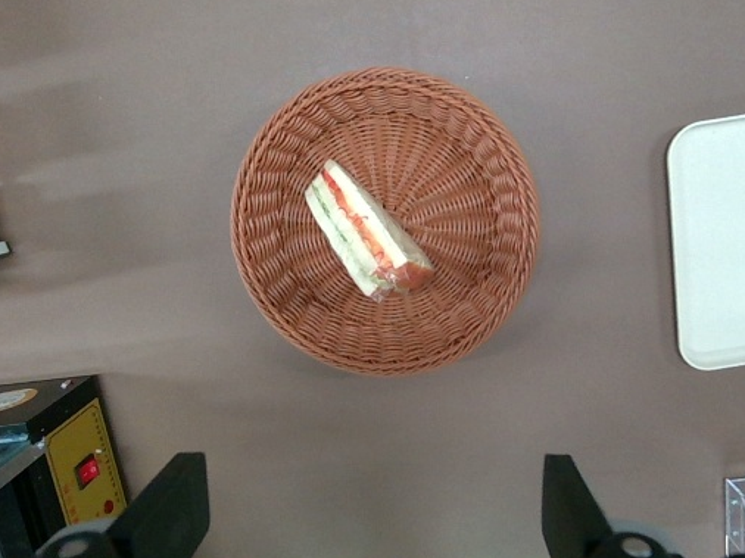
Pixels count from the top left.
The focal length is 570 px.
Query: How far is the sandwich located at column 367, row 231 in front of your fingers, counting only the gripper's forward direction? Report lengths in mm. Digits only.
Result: 344
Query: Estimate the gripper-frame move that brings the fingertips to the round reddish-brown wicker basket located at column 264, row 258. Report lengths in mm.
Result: left: 142, then up: 6, then forward: 411
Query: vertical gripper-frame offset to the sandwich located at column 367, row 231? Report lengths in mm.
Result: up: 38
